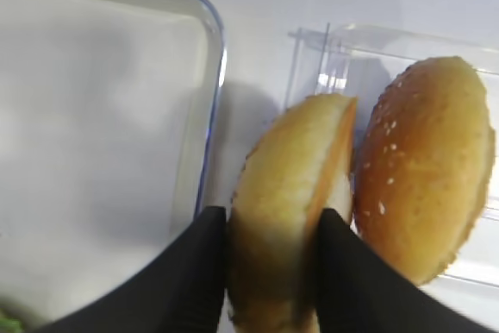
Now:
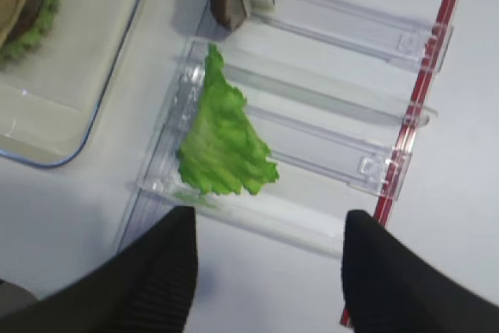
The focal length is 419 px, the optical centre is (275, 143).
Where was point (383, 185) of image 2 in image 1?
out of view
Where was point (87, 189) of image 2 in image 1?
out of view
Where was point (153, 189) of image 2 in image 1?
out of view
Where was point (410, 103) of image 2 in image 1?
out of view
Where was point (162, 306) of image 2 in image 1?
on the gripper
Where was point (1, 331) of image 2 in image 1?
on the gripper
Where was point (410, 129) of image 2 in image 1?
out of view
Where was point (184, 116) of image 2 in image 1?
out of view
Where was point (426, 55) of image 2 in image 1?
out of view
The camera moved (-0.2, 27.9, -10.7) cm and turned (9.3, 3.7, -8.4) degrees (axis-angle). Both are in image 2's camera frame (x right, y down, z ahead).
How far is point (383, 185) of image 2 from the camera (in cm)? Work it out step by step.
Same point in image 1: out of view, so can't triangulate
Estimated depth ~ 31.8 cm
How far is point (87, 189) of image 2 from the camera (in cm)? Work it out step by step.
Same point in image 1: out of view, so can't triangulate
Estimated depth ~ 32.6 cm
